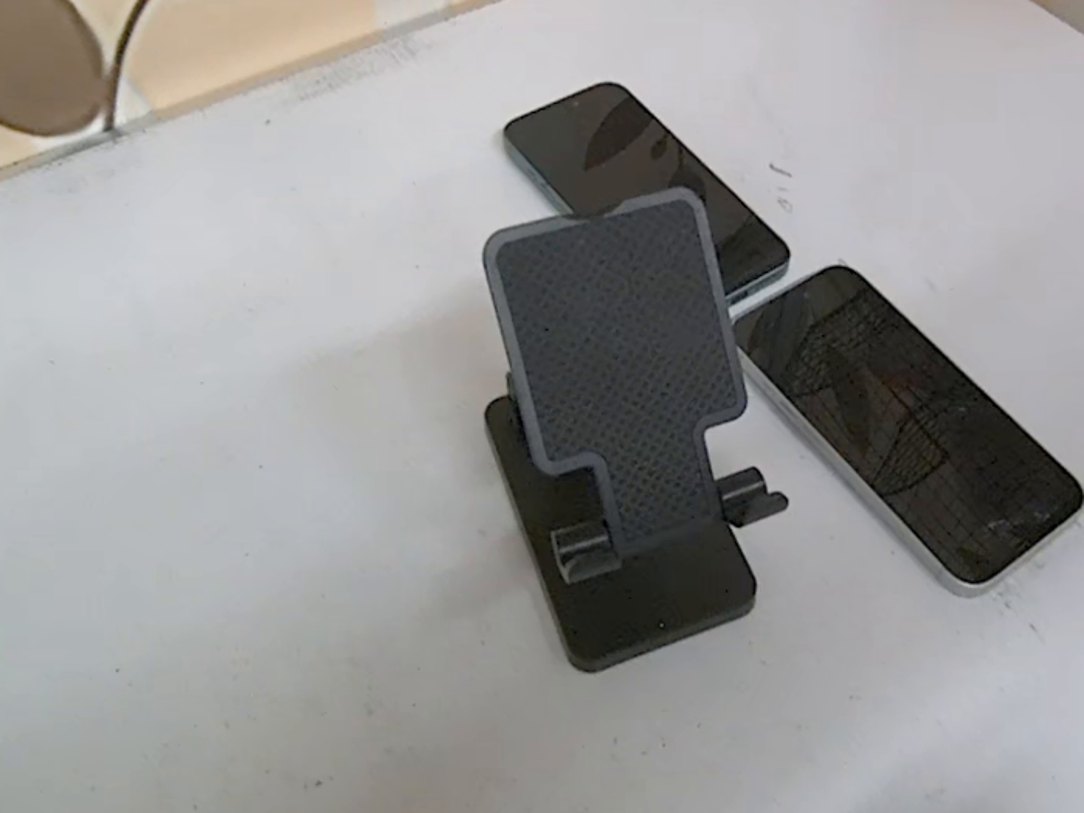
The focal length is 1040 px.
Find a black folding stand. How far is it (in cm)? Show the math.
Position in the image: (611, 312)
Edge pixels: (566, 219), (684, 637)
Apparent size = sqrt((684 - 566)^2 + (637 - 219)^2) = 434 px
True size ≈ 13.8 cm
Depth = focal length * true size / apparent size = 1040 * 13.8 / 434 = 33.1 cm
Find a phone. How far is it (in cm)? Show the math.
Position in the image: (880, 396)
Edge pixels: (785, 291), (1031, 548)
Apparent size = sqrt((1031 - 785)^2 + (548 - 291)^2) = 356 px
True size ≈ 14.2 cm
Depth = focal length * true size / apparent size = 1040 * 14.2 / 356 = 41.5 cm
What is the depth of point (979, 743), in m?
0.341
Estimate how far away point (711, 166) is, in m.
0.505
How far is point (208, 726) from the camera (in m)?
0.329
